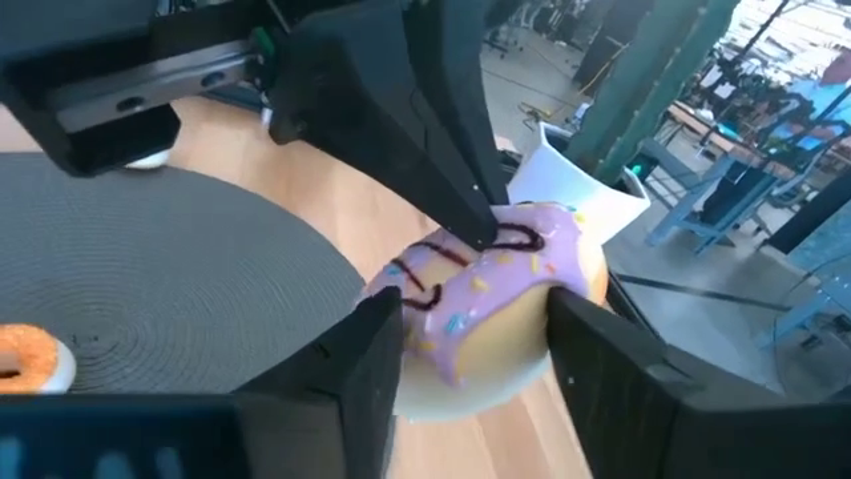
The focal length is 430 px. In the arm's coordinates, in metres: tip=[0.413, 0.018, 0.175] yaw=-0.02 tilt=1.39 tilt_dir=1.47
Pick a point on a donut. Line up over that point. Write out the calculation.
Donut: pixel (474, 293)
Spot straight below the gripper: (467, 313)
Offset right in the image: about 0.000 m
Offset up in the image: about 0.002 m
Image right, in the arm's axes = (cos(yaw), sin(yaw)) = (cos(-0.02), sin(-0.02)) = (1.000, -0.020)
Image up, in the arm's axes = (-sin(yaw), cos(yaw)) = (0.020, 1.000)
Move = offset right * image right + offset up * image up = 0.000 * (1.000, -0.020) + 0.002 * (0.020, 1.000) = (0.000, 0.002) m
Goal = tip + move = (0.413, 0.018) + (0.000, 0.002) = (0.413, 0.020) m
Distance to move = sqrt(0.000^2 + 0.002^2) = 0.002 m
Already lined up (within 0.02 m)? 0.002 < 0.02, so yes
